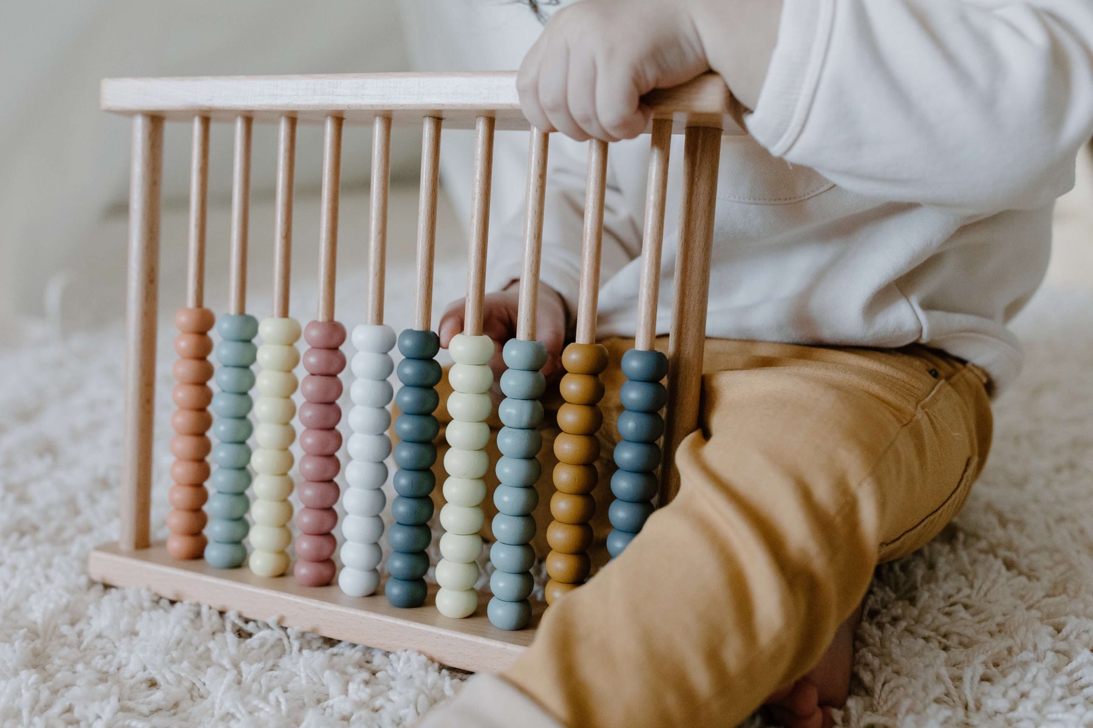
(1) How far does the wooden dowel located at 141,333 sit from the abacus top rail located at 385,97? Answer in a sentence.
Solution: From the abacus top rail located at 385,97 to the wooden dowel located at 141,333 it is 0.154 m.
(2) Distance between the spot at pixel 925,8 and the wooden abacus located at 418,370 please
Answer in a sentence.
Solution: A straight line from the spot at pixel 925,8 to the wooden abacus located at 418,370 would be 0.215 m long.
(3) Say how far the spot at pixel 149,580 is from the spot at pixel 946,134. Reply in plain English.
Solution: Straight-line distance, the spot at pixel 149,580 to the spot at pixel 946,134: 0.349 m.
